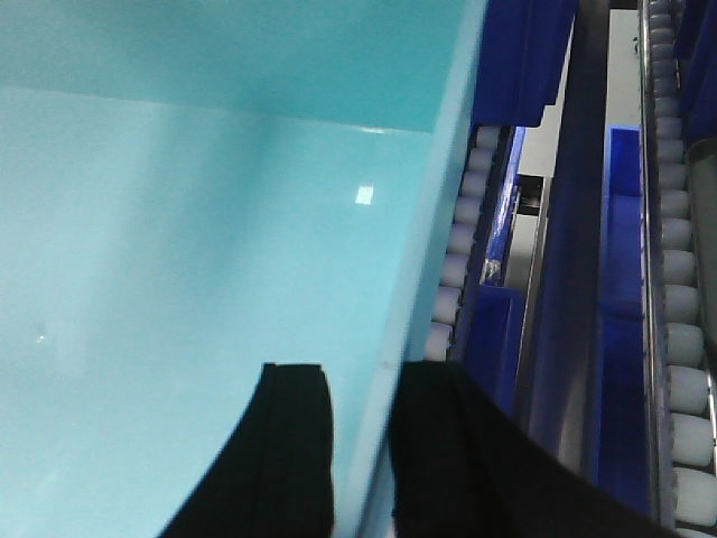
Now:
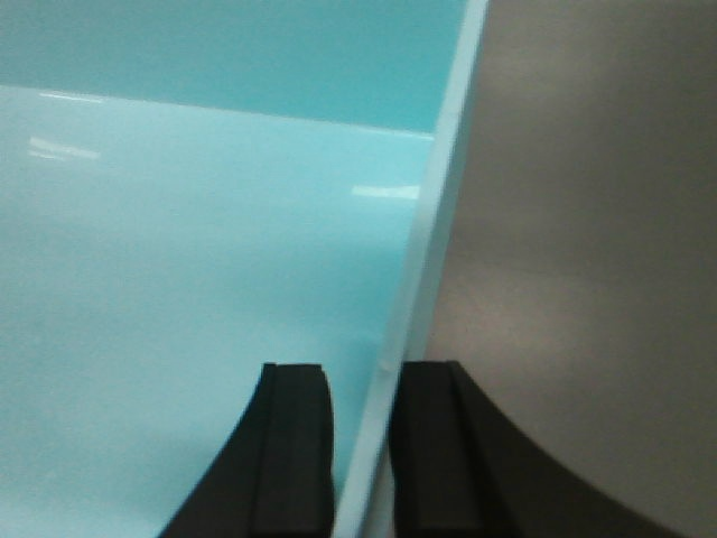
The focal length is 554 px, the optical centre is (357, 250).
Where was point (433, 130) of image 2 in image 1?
[432, 131]
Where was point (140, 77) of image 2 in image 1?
[141, 80]
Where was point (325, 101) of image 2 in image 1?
[324, 103]
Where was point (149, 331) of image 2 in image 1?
[149, 332]
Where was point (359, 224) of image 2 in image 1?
[357, 226]
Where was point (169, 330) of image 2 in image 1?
[169, 331]
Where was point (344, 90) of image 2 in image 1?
[343, 92]
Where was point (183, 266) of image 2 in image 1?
[182, 267]
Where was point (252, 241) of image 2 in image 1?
[252, 243]
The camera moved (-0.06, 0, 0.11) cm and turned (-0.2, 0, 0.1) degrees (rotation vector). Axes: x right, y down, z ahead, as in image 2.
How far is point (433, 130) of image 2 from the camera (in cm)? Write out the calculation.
Match in image 1: (432, 131)
Lens distortion: small
With the camera's turn undone = (432, 131) rotated by (0.2, 0, -0.1) degrees = (432, 129)
Shift in x = 432 - 433 = -1 px, too small to triangulate
Depth by eye ≈ 22.9 cm
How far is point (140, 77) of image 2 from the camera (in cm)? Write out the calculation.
Match in image 1: (141, 80)
Lens distortion: small
With the camera's turn undone = (141, 80) rotated by (0.2, 0, -0.1) degrees = (140, 78)
Shift in y = 78 - 77 = 1 px, too small to triangulate
Depth by eye ≈ 22.9 cm
